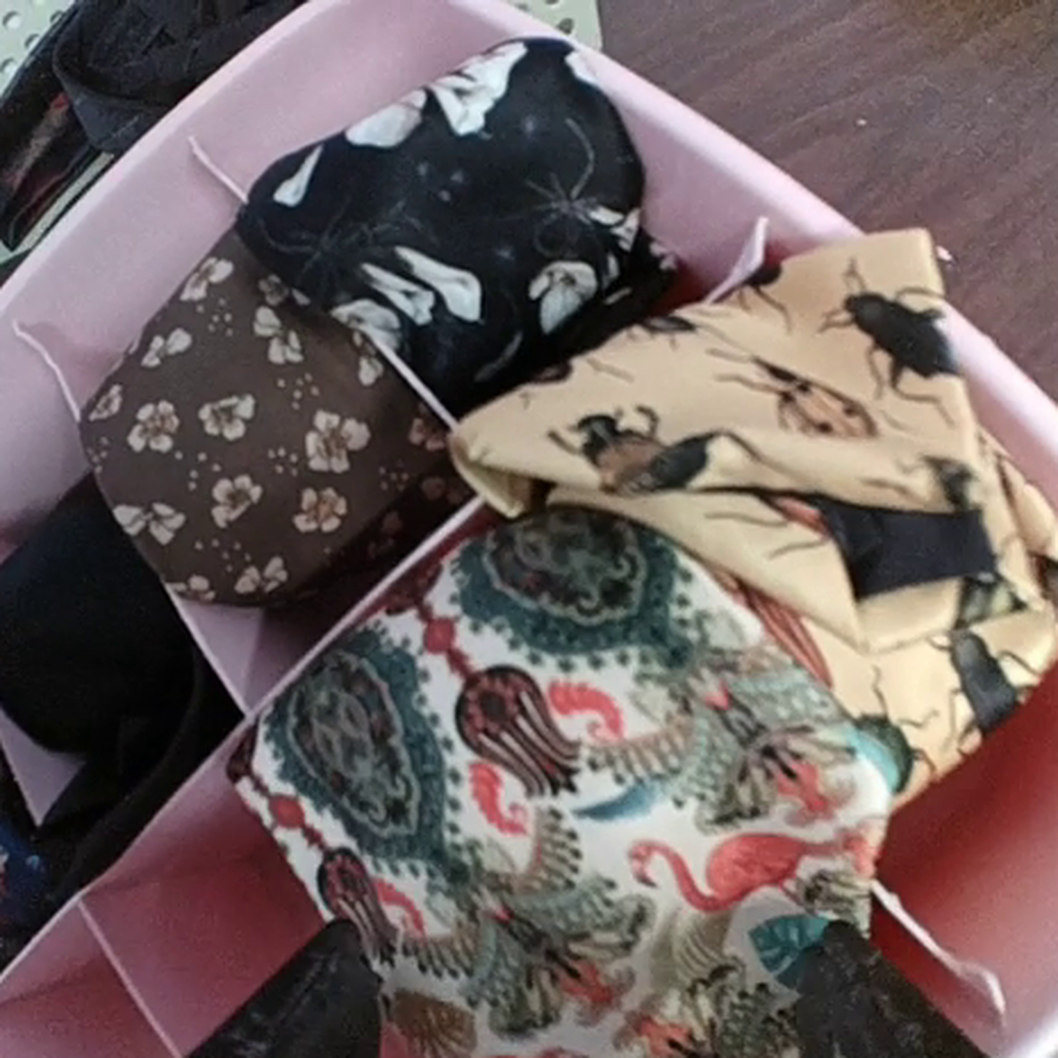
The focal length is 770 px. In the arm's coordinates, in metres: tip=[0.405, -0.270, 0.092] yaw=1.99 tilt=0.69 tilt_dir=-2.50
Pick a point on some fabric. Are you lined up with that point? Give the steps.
Fabric: pixel (783, 426)
Where the gripper would land if lowered vertically: (587, 966)
Gap right in the picture ≈ 0.025 m
Gap up in the picture ≈ 0.064 m
Picture right, in the arm's axes = (cos(yaw), sin(yaw)) = (cos(1.99), sin(1.99)) = (-0.407, 0.913)
Picture up, in the arm's axes = (-sin(yaw), cos(yaw)) = (-0.913, -0.407)
Move = gap right × picture right + gap up × picture up = 0.025 × (-0.407, 0.913) + 0.064 × (-0.913, -0.407) = (-0.069, -0.003) m
New position = tip + move = (0.405, -0.270) + (-0.069, -0.003) = (0.336, -0.273) m
Distance to move = √((-0.069)² + (-0.003)²) = 0.069 m
Lined up (within 0.02 m)? 0.069 ≥ 0.02, so no
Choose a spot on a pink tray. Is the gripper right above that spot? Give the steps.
Pink tray: pixel (1056, 858)
Where the gripper would land if lowered vertically: (587, 966)
Gap right in the picture ≈ 0.072 m
Gap up in the picture ≈ 0.009 m
Picture right, in the arm's axes = (cos(yaw), sin(yaw)) = (cos(1.99), sin(1.99)) = (-0.407, 0.913)
Picture up, in the arm's axes = (-sin(yaw), cos(yaw)) = (-0.913, -0.407)
Move = gap right × picture right + gap up × picture up = 0.072 × (-0.407, 0.913) + 0.009 × (-0.913, -0.407) = (-0.038, 0.062) m
New position = tip + move = (0.405, -0.270) + (-0.038, 0.062) = (0.367, -0.208) m
Distance to move = √((-0.038)² + 0.062²) = 0.073 m
Lined up (within 0.02 m)? 0.073 ≥ 0.02, so no
